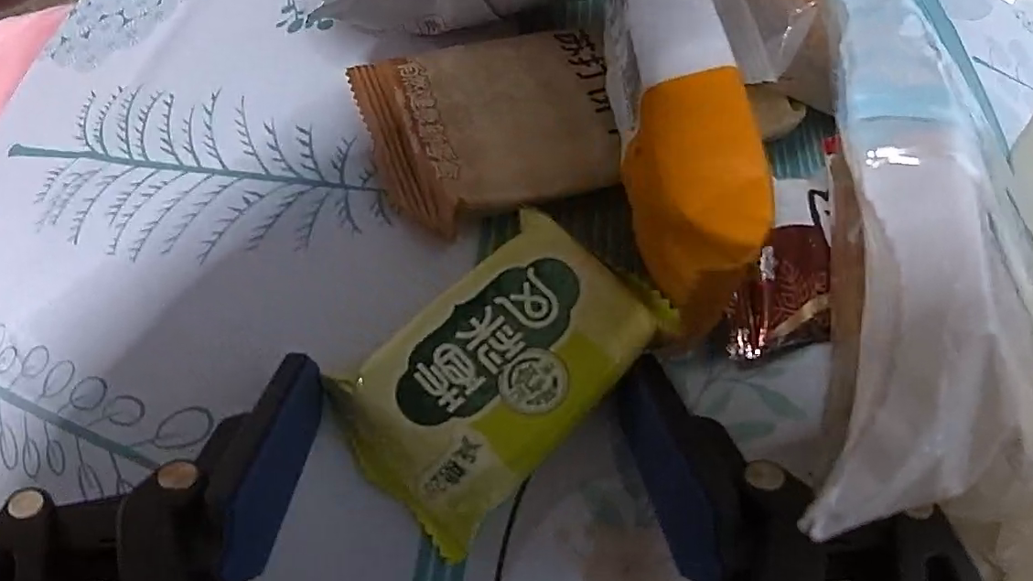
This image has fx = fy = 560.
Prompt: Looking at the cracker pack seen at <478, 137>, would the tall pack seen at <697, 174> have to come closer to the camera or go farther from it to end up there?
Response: farther

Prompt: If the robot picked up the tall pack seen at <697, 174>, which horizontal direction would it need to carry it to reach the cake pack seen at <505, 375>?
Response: left

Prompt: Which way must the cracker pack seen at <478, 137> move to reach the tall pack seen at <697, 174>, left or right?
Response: right

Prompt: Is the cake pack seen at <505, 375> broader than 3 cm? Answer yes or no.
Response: yes

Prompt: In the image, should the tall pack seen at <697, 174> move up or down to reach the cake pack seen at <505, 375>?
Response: down

